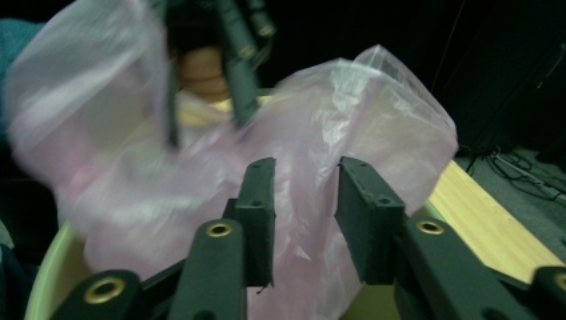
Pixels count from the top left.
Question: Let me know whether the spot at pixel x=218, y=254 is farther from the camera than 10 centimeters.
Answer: no

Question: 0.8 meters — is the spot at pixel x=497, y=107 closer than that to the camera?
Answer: no

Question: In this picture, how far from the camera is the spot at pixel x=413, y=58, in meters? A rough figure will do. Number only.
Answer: 1.56

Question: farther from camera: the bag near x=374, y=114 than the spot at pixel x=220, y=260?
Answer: yes

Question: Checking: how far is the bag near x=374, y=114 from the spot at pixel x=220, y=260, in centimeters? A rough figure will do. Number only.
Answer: 11

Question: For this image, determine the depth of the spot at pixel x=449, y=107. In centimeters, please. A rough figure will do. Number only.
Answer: 161

